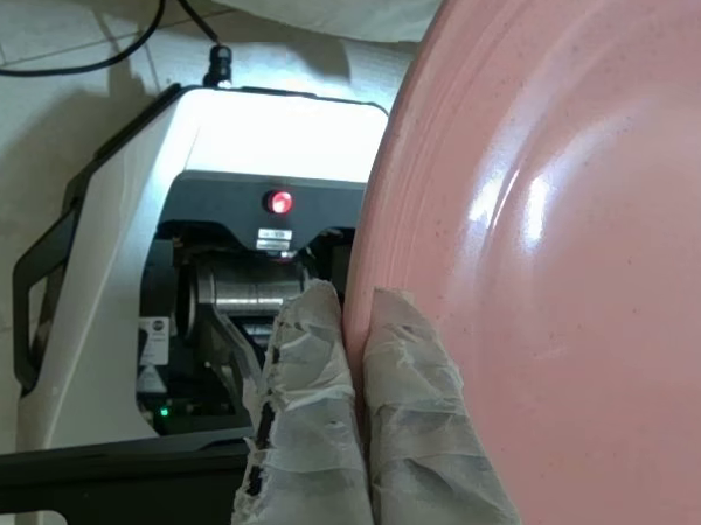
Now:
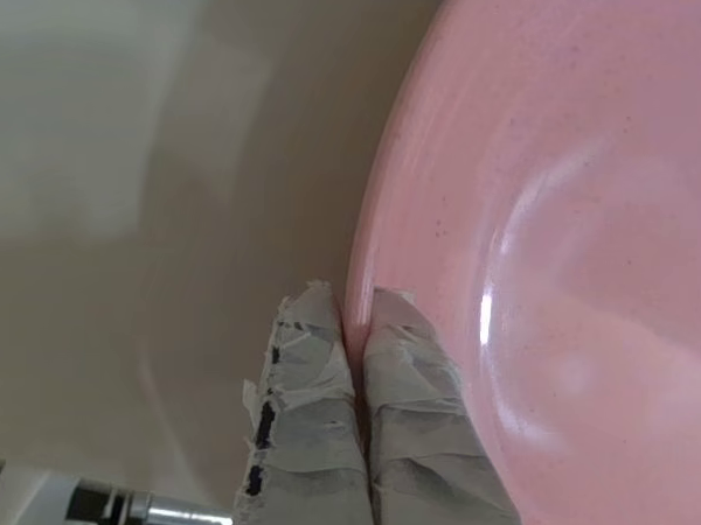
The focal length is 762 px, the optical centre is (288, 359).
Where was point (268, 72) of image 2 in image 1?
out of view
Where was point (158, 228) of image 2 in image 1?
out of view
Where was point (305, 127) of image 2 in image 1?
out of view
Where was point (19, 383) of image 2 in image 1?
out of view
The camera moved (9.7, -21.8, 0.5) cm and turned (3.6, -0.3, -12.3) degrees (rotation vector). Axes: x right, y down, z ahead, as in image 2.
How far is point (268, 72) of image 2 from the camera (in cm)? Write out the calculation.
Same point in image 1: out of view, so can't triangulate
Depth by eye: about 13.8 cm
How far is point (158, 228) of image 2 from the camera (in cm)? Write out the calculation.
Same point in image 1: out of view, so can't triangulate
Depth by eye: about 14.1 cm
